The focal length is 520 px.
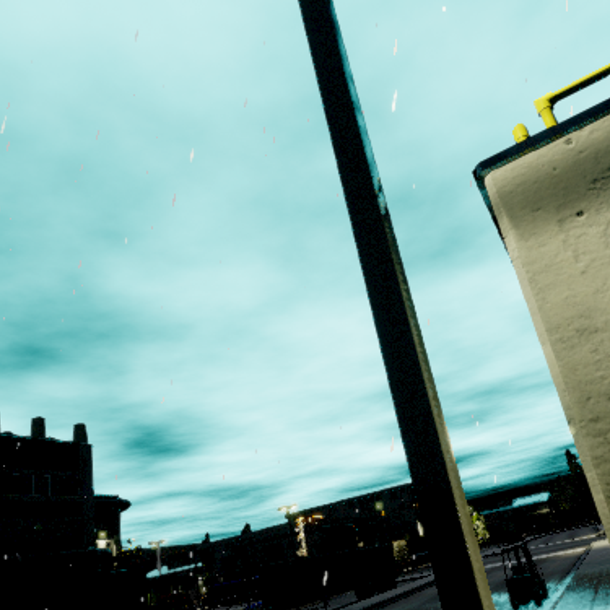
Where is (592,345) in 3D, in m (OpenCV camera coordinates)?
(1.59, 0.23, 2.74)

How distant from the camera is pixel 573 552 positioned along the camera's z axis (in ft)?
132

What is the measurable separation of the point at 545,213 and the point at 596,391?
1.12 m

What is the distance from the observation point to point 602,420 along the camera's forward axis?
2.58m

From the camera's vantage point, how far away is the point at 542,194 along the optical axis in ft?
10.5

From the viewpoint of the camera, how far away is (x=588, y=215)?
3.01m

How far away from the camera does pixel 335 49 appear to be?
339 cm

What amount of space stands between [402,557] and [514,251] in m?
81.4

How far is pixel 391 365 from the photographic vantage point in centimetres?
248

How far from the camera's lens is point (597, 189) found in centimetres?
303

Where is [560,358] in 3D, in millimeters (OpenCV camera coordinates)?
(1447, 308, 2807)

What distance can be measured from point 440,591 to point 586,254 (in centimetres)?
204

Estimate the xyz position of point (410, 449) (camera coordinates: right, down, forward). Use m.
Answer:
(0.49, 0.67, 2.29)

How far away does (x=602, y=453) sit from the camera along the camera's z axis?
2529 mm

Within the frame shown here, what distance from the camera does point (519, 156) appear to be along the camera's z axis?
3.35 m
